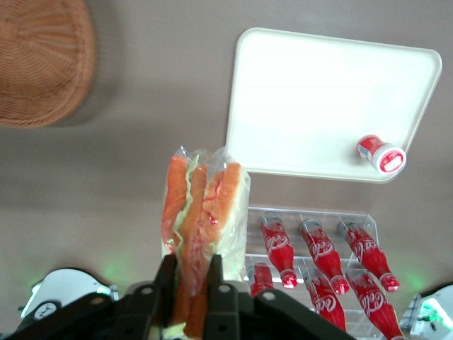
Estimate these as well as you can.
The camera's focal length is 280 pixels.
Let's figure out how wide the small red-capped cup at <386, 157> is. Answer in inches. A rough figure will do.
2 inches

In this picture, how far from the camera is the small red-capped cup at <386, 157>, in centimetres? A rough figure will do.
50 centimetres

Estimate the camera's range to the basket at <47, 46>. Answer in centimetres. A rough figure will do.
45 centimetres

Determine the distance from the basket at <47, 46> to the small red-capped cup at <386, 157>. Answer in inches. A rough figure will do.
24 inches

